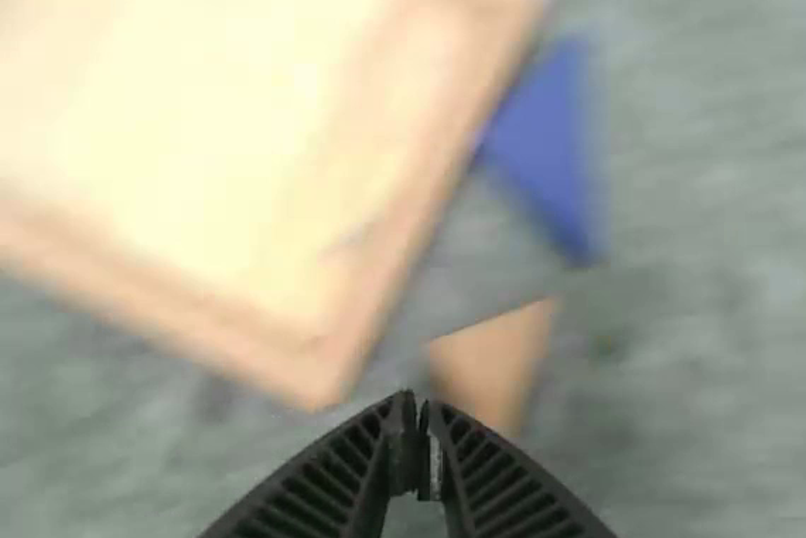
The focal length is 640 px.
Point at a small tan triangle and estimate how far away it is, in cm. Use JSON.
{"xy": [482, 363], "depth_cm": 15.7}
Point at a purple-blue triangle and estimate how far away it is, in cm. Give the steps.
Location: (532, 142)
Opposite edges: (477, 155), (584, 149)
Span in pixels = sqrt((584 - 477)**2 + (155 - 149)**2) = 107 px
Real span ~ 3.0 cm
Distance from the camera = focal length * real span / span in pixels = 640 * 3.0 / 107 = 17.9 cm
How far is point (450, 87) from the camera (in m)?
0.169
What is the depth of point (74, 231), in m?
0.134
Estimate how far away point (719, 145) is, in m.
0.200
